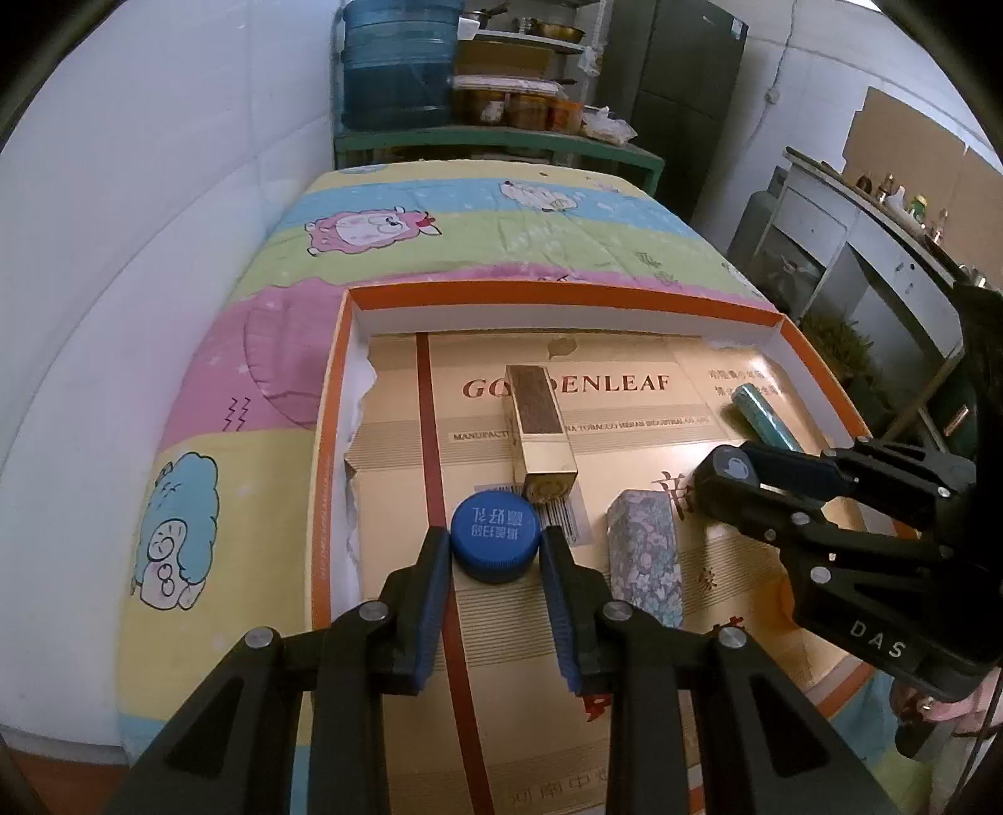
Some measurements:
Which of the blue bottle cap or the orange-rimmed box is the shorter distance from the camera? The blue bottle cap
How wide do my fingers need to spread to hold the blue bottle cap? I need it in centimetres. 2.8 cm
